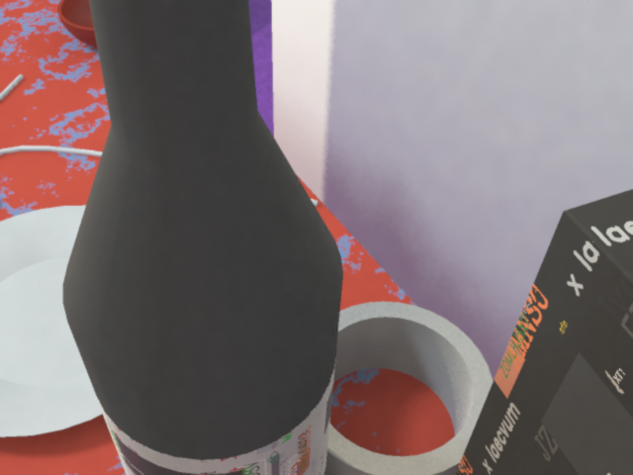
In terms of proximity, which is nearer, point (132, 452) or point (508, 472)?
point (132, 452)

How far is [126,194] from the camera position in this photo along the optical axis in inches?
5.75

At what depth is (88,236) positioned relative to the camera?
0.526 ft

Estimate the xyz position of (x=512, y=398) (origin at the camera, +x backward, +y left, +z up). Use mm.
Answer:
(-237, -68, -56)

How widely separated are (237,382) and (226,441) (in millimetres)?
28

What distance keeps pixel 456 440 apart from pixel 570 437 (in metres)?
0.10

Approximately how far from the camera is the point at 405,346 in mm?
367

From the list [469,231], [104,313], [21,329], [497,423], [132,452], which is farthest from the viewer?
[469,231]

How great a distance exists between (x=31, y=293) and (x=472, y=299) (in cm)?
60.0

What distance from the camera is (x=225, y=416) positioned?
0.565 feet

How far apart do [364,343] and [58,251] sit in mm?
205

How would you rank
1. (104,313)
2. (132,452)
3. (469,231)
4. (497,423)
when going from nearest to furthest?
(104,313) < (132,452) < (497,423) < (469,231)

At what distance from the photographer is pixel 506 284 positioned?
31.65 inches

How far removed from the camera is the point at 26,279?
0.42 m

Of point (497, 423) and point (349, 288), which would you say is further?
point (349, 288)

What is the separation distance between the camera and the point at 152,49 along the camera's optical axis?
0.399 ft

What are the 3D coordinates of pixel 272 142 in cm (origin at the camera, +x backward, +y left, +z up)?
(-15.8, 1.0, 2.2)

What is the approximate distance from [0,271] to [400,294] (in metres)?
0.25

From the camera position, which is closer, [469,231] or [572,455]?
[572,455]

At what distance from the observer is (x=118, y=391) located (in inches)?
6.76

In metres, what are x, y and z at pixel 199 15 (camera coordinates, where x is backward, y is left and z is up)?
(-0.119, 0.020, 0.039)

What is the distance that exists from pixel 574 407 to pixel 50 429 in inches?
9.89

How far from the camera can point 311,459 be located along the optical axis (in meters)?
0.22
